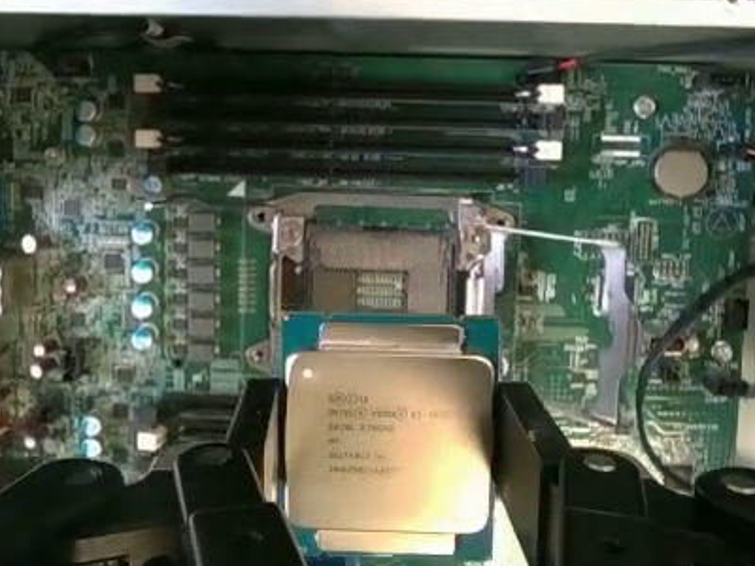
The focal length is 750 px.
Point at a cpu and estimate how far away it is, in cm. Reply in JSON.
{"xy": [389, 461], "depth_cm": 13.9}
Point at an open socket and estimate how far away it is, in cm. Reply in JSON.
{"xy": [382, 270], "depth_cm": 29.0}
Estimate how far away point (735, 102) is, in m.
0.29
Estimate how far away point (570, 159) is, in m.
0.29
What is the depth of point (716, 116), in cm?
28.7
